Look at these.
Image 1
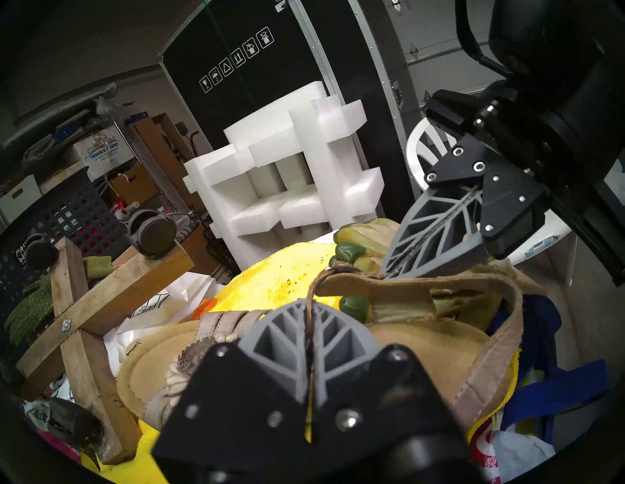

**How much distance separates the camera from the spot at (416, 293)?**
12.5 centimetres.

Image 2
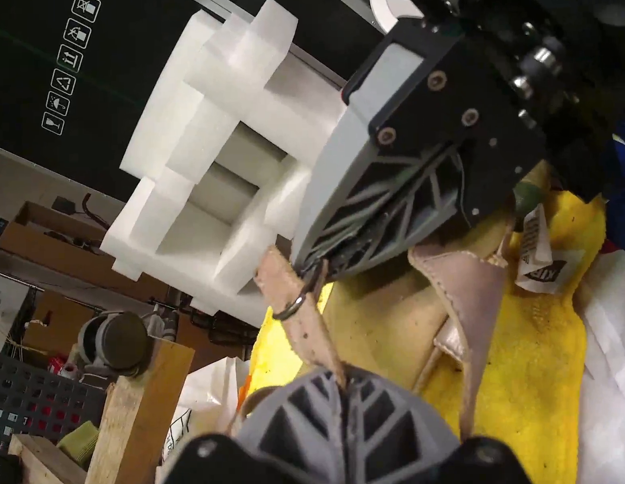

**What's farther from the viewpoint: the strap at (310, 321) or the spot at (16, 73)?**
The spot at (16, 73).

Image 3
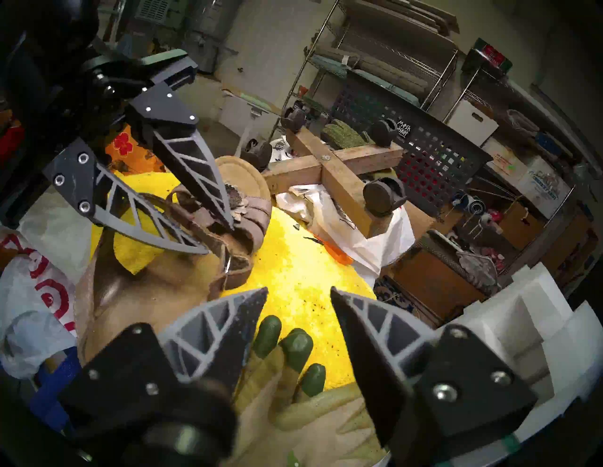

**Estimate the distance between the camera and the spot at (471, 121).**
150.3 centimetres.

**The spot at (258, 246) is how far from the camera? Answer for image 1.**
119.6 centimetres.

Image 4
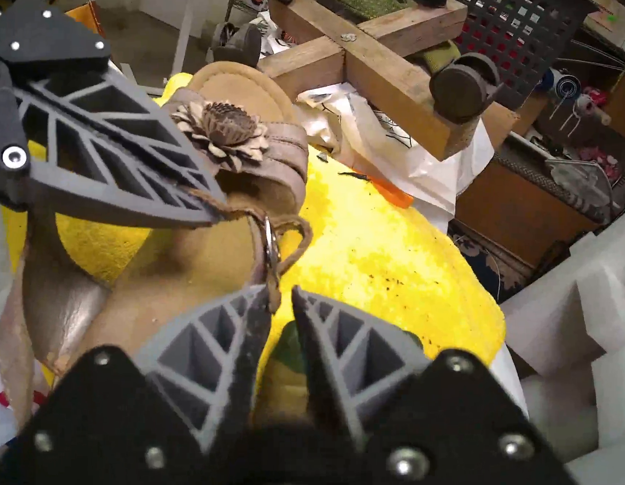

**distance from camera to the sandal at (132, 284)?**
14.1 centimetres.

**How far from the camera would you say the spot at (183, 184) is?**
11.9 centimetres.

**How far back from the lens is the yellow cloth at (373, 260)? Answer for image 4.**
25.2 centimetres.

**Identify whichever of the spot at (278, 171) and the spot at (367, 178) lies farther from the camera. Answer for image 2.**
The spot at (278, 171).

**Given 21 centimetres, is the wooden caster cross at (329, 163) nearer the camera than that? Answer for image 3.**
Nope.

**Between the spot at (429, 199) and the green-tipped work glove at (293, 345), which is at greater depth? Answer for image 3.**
The spot at (429, 199).

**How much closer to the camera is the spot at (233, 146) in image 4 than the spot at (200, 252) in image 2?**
100.0 centimetres.

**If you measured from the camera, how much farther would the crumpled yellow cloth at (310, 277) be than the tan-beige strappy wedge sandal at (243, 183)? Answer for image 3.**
4.2 centimetres.

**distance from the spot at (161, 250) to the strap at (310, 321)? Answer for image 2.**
107.6 centimetres.

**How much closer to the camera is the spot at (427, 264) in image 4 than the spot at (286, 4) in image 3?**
214.6 centimetres.

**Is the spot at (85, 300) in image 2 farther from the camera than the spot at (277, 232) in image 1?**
Yep.

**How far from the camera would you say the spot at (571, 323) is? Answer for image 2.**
15.4 centimetres.

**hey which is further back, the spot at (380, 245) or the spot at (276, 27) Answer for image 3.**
The spot at (276, 27).

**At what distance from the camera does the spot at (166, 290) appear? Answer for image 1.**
32.9 centimetres.

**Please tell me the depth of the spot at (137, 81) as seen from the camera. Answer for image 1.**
217.9 centimetres.

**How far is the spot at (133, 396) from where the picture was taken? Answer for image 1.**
12.8 centimetres.

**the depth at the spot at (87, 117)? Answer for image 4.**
10.0 centimetres.

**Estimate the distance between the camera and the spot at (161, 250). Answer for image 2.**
111.7 centimetres.

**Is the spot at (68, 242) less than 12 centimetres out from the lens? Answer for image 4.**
Nope.

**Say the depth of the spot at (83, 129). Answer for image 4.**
9.9 centimetres.

